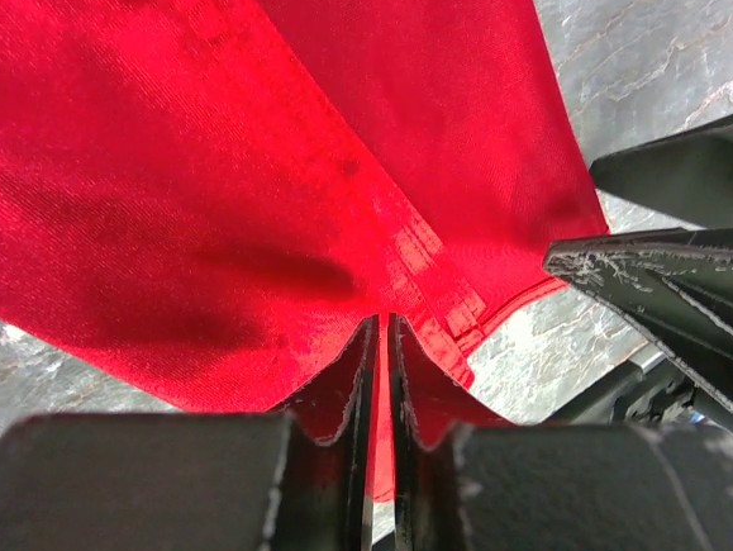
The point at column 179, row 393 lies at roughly 14.2 cm from the camera.
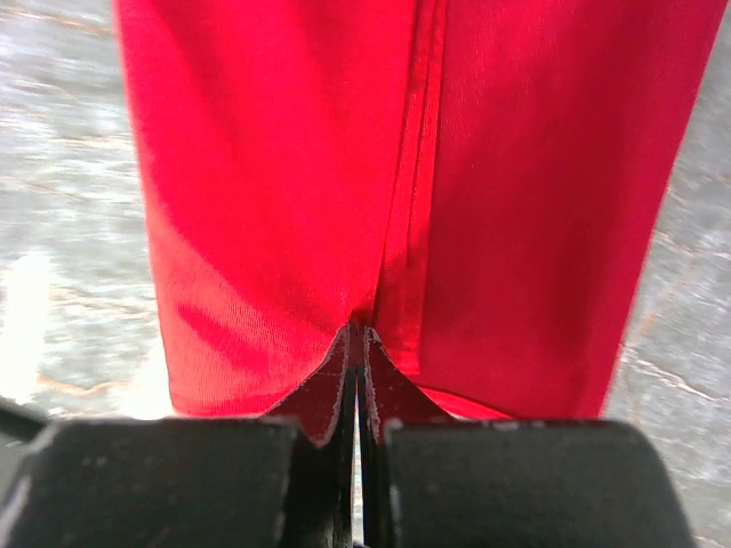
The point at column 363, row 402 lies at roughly 9.2 cm from the camera.
